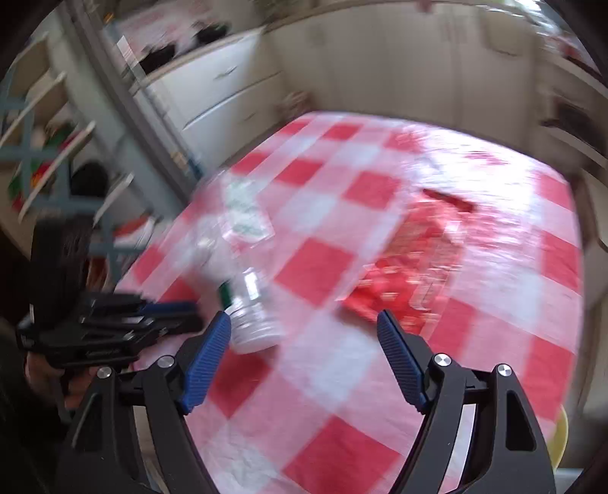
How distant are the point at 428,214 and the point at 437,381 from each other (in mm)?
171

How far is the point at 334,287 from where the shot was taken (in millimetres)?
183

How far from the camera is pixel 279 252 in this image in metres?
0.22

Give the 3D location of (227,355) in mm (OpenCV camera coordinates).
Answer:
(-63, 83, 172)

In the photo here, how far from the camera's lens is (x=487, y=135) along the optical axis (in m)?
0.75

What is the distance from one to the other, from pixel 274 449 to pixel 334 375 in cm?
6.9

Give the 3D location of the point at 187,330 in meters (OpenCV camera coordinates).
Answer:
(-0.104, 0.067, 0.181)

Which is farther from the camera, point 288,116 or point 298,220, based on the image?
point 288,116

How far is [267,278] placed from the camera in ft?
0.69

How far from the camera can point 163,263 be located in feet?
0.88

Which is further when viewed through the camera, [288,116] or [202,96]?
[288,116]

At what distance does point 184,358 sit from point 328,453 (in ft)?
0.36

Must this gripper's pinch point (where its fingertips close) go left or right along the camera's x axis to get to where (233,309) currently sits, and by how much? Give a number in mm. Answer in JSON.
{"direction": "left", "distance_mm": 49}

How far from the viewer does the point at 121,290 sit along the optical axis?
267 millimetres

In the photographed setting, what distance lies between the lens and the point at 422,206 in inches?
7.99

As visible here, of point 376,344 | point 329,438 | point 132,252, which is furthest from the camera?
point 132,252

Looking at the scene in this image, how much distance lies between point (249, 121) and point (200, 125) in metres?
0.33

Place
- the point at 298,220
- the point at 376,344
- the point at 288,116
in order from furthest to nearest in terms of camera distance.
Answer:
the point at 288,116 > the point at 298,220 > the point at 376,344

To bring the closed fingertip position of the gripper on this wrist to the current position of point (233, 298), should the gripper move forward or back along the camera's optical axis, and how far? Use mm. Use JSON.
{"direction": "forward", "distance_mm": 30}

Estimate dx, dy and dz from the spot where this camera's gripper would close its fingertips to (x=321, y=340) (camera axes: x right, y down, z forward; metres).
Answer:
(0.012, 0.025, 0.031)

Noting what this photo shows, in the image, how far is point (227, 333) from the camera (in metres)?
0.11

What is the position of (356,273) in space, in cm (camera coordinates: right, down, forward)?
(4.2, 1.5, 18.5)

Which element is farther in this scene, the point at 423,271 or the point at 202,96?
the point at 202,96

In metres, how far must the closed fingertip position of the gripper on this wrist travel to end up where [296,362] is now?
0.05

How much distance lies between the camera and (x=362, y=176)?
25.3 cm

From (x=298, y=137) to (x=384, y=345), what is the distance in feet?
1.18

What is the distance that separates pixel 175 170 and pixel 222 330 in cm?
61.4
